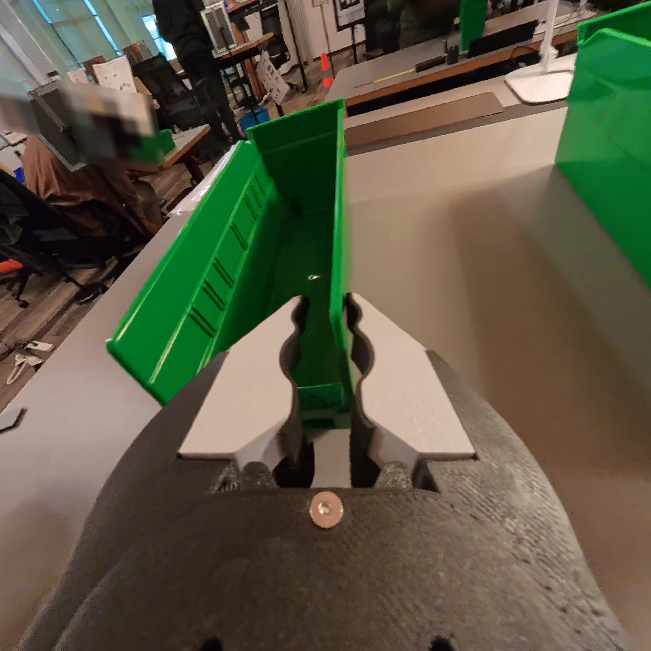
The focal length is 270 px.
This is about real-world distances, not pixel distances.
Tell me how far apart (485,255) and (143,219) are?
81.41 inches

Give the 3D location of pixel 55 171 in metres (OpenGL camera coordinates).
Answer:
(-1.434, 0.816, -1.450)

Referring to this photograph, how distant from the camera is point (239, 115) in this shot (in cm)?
422.9

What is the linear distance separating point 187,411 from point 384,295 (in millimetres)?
189

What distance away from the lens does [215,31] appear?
2.794m

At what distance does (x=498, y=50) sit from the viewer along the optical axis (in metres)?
1.197

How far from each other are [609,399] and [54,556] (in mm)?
339

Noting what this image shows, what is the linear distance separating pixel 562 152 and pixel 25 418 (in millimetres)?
568

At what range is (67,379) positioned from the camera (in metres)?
0.276

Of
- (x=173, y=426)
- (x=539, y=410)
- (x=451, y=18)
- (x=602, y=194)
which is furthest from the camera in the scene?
(x=451, y=18)

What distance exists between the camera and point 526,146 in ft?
1.036

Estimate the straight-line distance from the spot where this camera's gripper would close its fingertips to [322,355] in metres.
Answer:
0.069

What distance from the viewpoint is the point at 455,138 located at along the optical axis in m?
0.373

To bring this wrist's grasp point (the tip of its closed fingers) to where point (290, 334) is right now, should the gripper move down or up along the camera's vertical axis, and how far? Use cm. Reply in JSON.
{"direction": "down", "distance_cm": 2.0}

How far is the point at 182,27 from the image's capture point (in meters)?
2.743

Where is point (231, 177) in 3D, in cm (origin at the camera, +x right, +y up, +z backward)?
(-8.1, 12.7, -23.4)

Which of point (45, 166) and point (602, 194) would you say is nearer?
point (602, 194)

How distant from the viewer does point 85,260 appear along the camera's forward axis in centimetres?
181.0

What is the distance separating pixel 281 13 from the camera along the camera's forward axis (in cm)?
433.4

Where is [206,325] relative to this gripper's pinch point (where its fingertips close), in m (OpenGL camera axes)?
(-0.076, -0.016, -0.021)

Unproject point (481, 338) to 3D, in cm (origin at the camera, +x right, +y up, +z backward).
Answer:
(10.6, -0.9, -18.6)

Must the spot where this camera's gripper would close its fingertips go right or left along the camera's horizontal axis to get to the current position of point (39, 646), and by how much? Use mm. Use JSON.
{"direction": "left", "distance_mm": 41}

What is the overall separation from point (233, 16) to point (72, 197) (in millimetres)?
4323

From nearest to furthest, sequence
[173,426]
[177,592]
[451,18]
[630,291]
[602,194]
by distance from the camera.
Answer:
[177,592] → [173,426] → [630,291] → [602,194] → [451,18]

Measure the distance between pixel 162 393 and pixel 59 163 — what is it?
6.843 ft

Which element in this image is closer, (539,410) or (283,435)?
(283,435)
